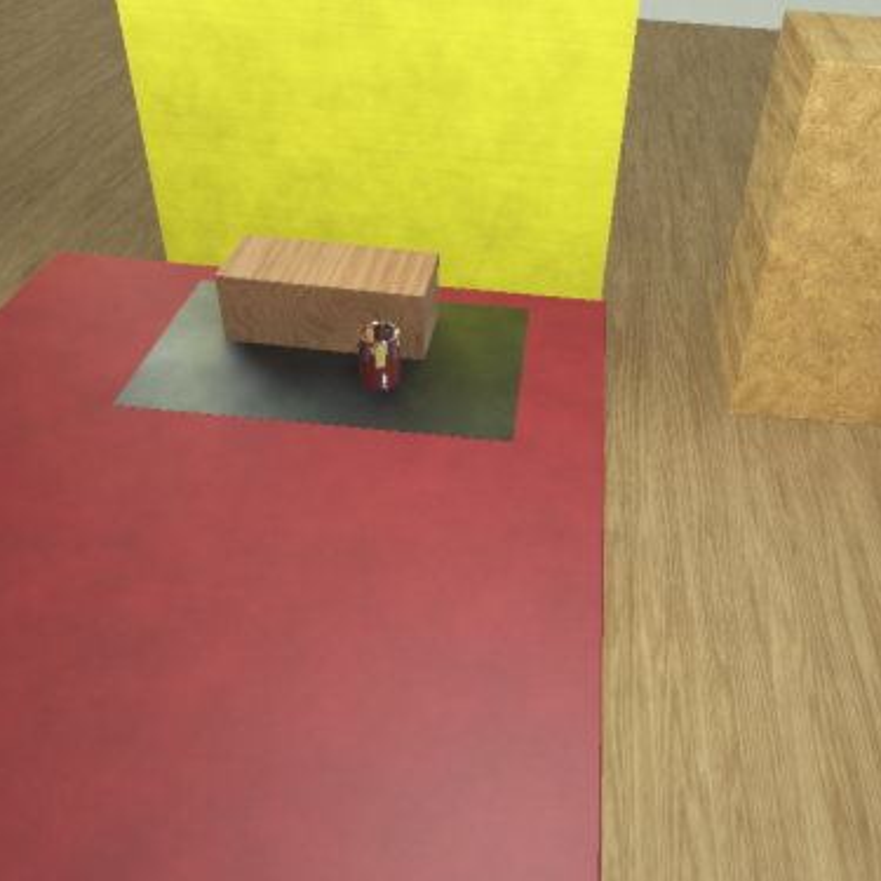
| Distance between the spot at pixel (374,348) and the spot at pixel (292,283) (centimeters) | 11.8 centimeters |
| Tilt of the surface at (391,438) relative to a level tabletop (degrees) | 0° |
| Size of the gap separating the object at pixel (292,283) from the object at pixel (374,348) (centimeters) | 2.0 centimeters |
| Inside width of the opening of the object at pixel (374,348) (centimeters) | 3.4 centimeters |
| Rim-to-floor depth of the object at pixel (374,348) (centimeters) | 5.2 centimeters |
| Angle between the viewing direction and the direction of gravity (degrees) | 52° |
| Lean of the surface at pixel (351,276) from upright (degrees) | 89° |
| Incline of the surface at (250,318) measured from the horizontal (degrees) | 90° |
